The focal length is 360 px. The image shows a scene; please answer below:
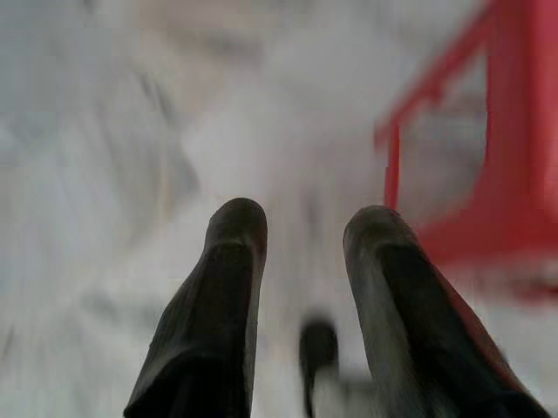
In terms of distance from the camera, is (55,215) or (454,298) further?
(55,215)

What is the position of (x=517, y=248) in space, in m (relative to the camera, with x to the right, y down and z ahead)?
(0.184, 0.033, 0.274)

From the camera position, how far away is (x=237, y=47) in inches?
32.43

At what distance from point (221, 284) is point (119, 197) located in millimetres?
766

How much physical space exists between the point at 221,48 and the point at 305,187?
393mm

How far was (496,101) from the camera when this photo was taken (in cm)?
30.7

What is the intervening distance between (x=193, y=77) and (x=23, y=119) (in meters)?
0.42

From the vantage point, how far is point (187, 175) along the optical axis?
0.74 m

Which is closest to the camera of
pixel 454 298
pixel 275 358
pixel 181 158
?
pixel 454 298

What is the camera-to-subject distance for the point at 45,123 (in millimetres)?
823

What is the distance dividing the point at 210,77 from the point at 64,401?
728 mm

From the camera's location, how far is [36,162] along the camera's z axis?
0.81 meters

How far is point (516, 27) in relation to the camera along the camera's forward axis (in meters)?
0.30

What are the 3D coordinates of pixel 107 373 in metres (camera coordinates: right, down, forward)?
(-0.333, 0.320, 0.673)

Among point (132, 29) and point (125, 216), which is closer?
point (125, 216)

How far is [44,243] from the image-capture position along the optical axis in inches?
29.76

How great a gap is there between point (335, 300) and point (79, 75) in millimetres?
778

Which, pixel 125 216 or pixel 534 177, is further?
pixel 125 216

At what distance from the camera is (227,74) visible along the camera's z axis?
0.81m

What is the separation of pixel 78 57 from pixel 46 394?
0.74m

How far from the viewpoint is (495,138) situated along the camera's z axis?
0.993ft

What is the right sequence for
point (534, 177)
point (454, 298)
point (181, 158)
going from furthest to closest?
point (181, 158), point (534, 177), point (454, 298)

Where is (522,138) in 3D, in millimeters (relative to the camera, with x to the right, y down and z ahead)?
(186, -53, 271)
